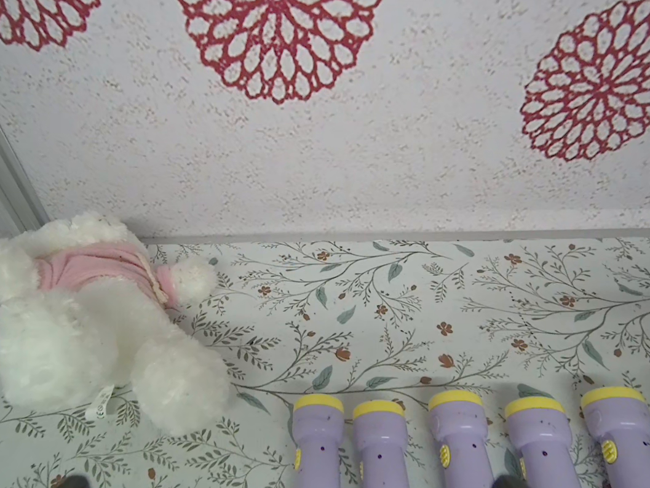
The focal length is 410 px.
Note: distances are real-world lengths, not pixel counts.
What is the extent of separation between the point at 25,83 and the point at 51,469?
15.97 inches

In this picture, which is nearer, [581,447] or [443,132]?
[581,447]

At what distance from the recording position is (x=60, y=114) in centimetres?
49.8

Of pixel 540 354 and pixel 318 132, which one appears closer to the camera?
pixel 540 354

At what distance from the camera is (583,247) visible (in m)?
0.539

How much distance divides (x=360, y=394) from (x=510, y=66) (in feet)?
1.183

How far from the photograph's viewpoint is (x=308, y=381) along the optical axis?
41.5 centimetres

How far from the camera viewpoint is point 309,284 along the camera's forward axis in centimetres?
50.8

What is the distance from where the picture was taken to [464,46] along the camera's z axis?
0.452m

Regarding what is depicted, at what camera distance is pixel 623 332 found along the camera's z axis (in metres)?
0.452

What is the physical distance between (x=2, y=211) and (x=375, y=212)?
0.512 metres

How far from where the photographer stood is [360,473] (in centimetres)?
35.0

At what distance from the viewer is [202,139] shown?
1.693ft

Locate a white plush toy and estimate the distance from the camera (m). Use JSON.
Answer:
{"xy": [91, 325], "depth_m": 0.273}

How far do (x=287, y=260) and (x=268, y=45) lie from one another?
23.8 cm

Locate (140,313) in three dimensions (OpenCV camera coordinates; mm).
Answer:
(-175, 62, 377)

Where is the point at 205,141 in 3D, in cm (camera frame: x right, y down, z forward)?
(-15.3, -12.0, 51.9)

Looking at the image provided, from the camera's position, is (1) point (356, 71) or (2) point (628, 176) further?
(2) point (628, 176)
